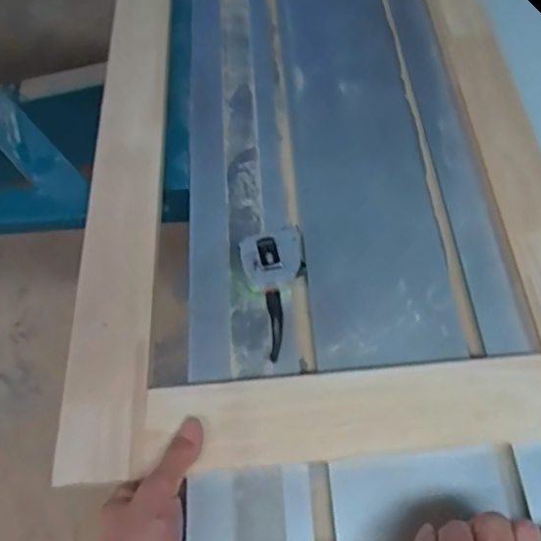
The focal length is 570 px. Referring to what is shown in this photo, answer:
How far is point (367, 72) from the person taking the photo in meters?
0.701

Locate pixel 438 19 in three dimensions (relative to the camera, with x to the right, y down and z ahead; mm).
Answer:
(222, -332, 718)

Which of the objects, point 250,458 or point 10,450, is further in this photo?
point 10,450

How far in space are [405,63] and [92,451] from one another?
1.847ft

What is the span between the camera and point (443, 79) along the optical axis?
679 millimetres

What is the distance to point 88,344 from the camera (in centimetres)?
52.4

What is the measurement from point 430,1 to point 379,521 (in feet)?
2.143

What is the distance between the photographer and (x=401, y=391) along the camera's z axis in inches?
19.84

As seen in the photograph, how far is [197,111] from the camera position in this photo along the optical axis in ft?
2.207

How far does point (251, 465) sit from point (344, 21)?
22.80 inches

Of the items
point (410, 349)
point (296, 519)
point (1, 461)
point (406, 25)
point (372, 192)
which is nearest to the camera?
point (296, 519)

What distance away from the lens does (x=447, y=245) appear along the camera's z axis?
1.921 feet

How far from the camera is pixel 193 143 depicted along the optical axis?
0.652m

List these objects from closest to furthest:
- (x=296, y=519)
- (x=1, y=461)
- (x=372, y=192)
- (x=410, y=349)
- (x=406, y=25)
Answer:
1. (x=296, y=519)
2. (x=410, y=349)
3. (x=372, y=192)
4. (x=406, y=25)
5. (x=1, y=461)

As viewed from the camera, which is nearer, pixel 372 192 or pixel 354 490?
pixel 354 490

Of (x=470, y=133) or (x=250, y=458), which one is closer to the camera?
(x=250, y=458)

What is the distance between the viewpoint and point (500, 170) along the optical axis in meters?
0.608

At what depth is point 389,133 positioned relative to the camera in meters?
0.658

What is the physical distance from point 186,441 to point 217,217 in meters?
0.231

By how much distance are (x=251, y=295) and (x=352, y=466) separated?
7.12 inches

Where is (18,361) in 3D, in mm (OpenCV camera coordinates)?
(-570, 202, 1363)

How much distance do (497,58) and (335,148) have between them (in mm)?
235

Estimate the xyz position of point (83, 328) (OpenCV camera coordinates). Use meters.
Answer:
(-0.167, 0.050, 0.532)
